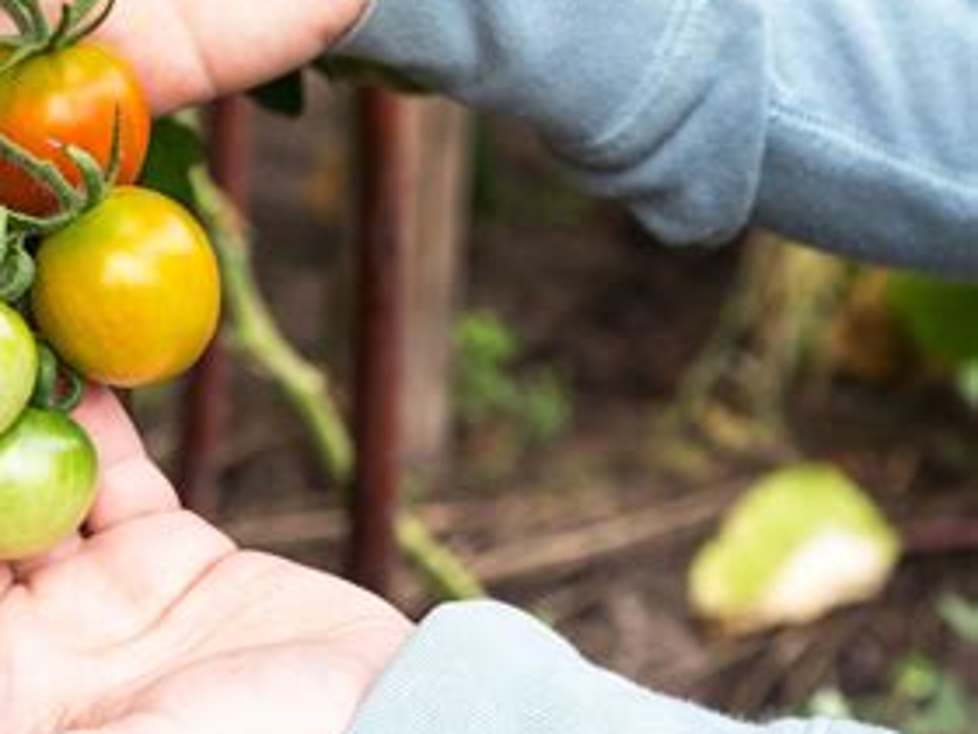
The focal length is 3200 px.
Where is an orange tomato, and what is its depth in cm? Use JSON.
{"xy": [127, 288], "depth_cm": 68.2}
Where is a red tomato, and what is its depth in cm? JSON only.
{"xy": [61, 117], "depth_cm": 69.2}
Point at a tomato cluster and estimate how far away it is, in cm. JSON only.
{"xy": [19, 232], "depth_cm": 69.4}
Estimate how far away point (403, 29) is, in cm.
84.0
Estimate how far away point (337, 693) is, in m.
0.692
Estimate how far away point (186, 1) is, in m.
0.787
